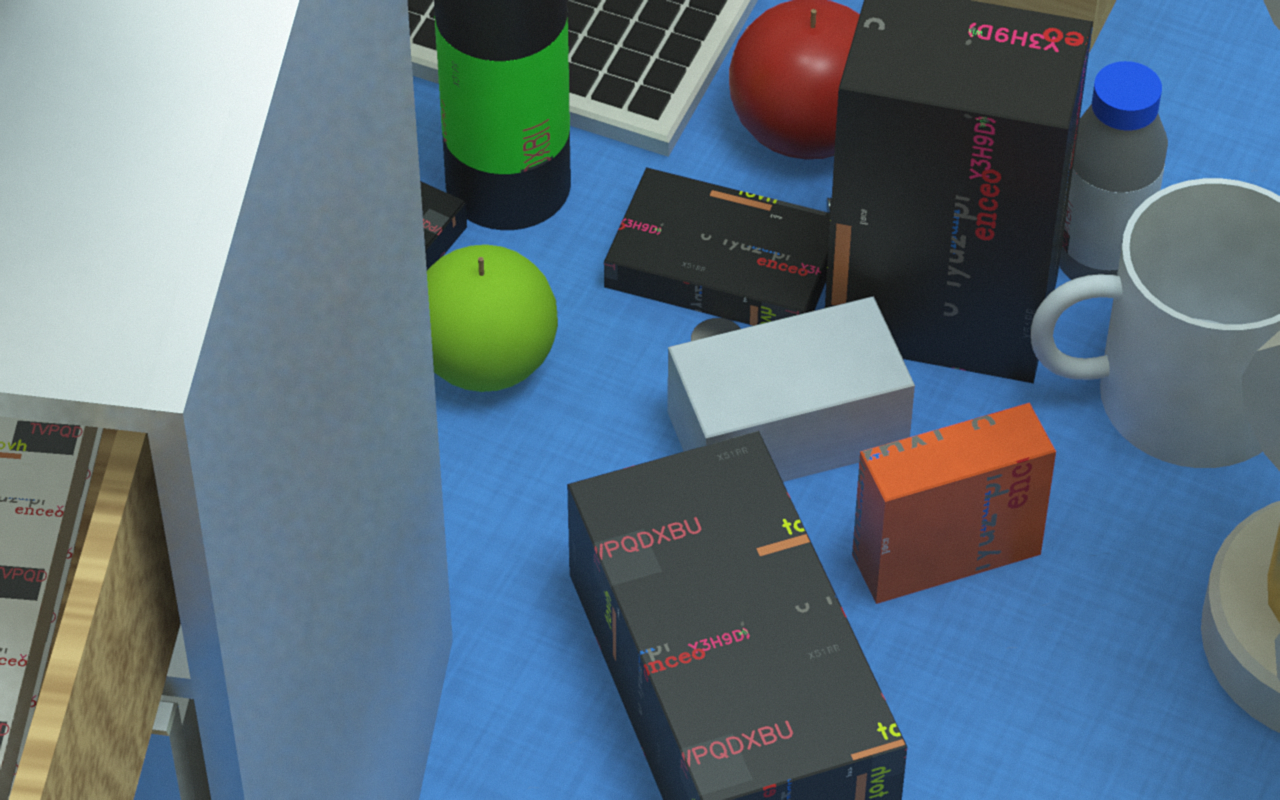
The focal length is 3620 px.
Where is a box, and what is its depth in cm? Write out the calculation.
Location: (719, 250)
Endpoints: (619, 226), (825, 277)
Span in pixels = √((825 − 619)² + (277 − 226)²) = 212 px
Real span ≈ 10.0 cm
Distance from the camera = focal length × real span ÷ span in pixels = 3620 × 10.0 ÷ 212 = 170.8 cm
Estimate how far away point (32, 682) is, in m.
1.060
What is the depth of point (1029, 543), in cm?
157.9
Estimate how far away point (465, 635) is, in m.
1.564
